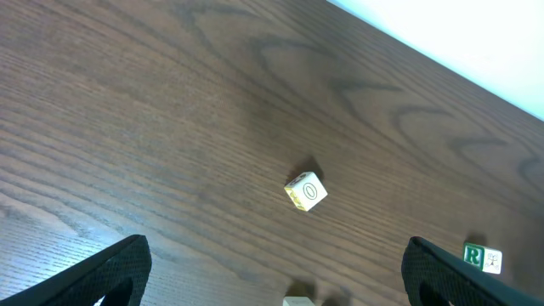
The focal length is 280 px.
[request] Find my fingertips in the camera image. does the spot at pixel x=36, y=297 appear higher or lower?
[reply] lower
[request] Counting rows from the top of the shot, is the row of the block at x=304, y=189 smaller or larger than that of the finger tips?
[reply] smaller
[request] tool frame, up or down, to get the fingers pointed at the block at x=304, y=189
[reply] down
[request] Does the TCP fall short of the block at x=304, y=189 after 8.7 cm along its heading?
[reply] yep
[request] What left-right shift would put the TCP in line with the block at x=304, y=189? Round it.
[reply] right by 3 cm
